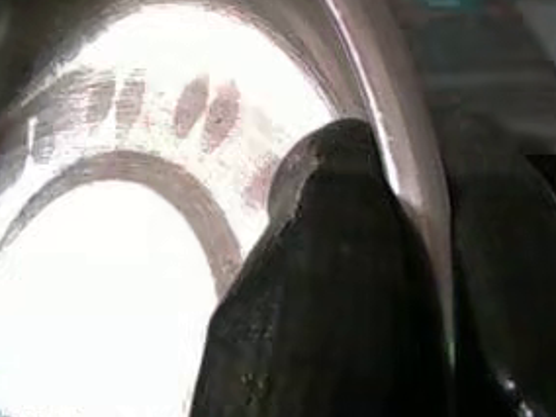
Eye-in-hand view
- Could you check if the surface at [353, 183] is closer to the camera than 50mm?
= no
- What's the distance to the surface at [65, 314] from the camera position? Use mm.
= 159
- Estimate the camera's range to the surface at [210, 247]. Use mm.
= 141
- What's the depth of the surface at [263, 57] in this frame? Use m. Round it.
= 0.14
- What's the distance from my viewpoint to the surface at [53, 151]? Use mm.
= 172
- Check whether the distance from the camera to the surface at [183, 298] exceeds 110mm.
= yes
